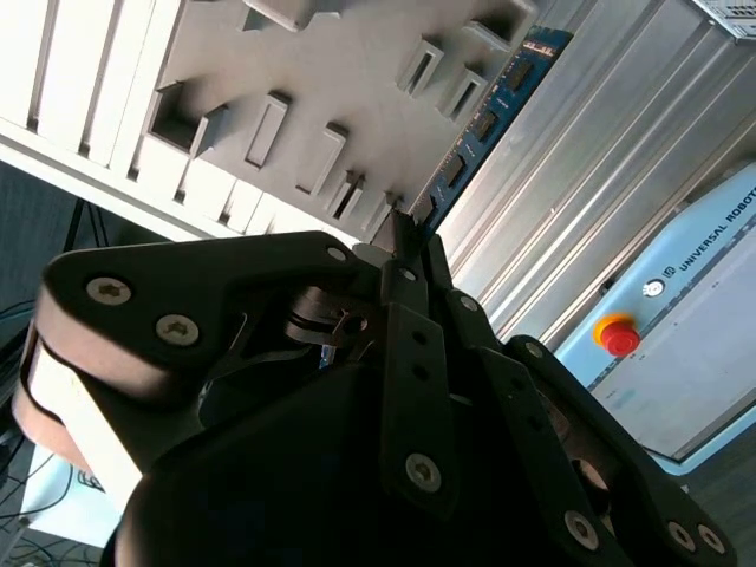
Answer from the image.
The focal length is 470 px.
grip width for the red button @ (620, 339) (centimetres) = 2.6
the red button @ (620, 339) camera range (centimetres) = 39.0
